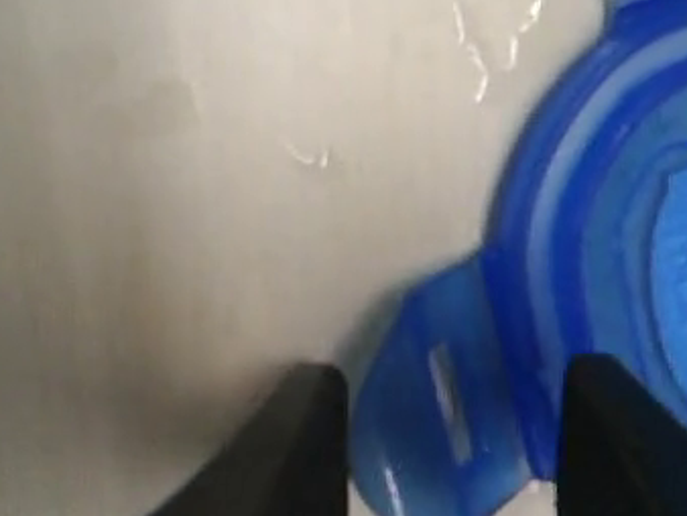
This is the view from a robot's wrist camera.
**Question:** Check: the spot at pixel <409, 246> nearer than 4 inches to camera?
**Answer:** No

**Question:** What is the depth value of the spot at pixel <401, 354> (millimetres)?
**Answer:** 129 millimetres

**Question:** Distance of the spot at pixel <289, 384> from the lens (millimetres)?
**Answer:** 109 millimetres

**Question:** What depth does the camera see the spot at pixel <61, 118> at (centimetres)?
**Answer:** 11.3 centimetres

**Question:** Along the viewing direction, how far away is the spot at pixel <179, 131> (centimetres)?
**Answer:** 11.6 centimetres

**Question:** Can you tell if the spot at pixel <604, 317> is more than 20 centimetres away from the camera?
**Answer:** No

